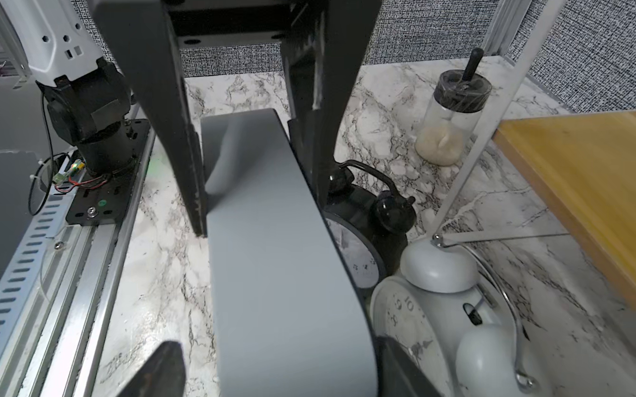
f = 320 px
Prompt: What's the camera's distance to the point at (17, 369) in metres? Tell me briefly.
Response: The z-distance from the camera to the point at (17, 369) is 0.272 m.

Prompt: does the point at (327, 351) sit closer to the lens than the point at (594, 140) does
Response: Yes.

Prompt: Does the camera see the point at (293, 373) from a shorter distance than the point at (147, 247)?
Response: Yes.

